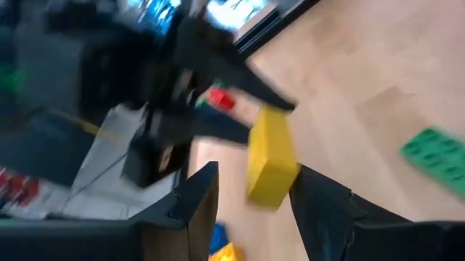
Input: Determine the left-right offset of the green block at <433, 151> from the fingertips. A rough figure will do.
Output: right by 15 centimetres
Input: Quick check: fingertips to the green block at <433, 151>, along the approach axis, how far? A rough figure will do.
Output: 7 centimetres
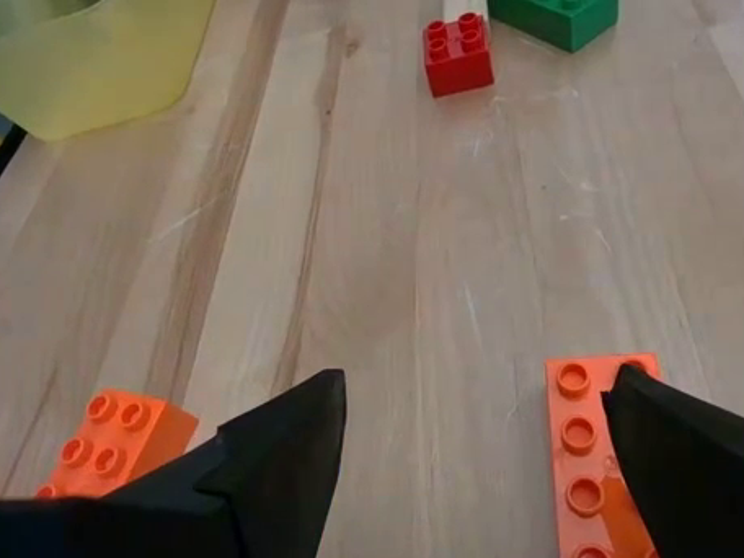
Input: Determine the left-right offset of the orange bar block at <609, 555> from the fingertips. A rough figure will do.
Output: right by 3 centimetres
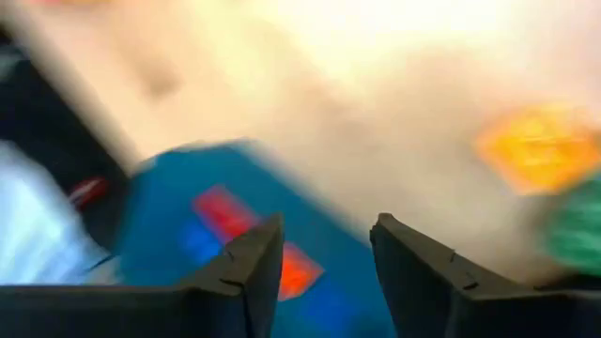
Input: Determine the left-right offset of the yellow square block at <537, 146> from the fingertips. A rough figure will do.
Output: right by 10 centimetres
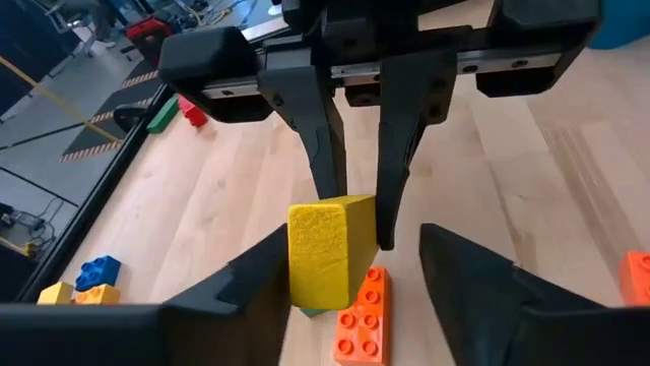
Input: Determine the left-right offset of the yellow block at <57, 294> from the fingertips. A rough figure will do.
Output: left by 27 centimetres
